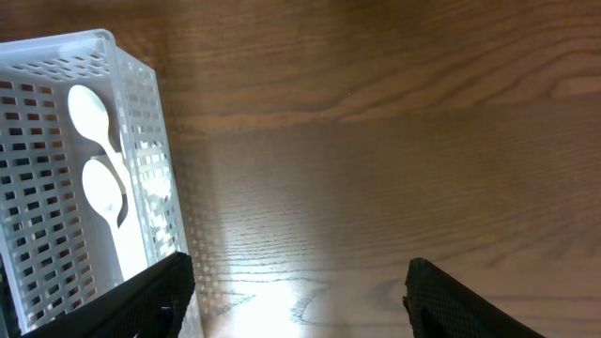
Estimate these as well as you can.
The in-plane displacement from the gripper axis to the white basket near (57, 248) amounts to 9.2 inches to the left and 4.8 inches down.
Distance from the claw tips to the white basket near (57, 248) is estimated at 12.1 inches.
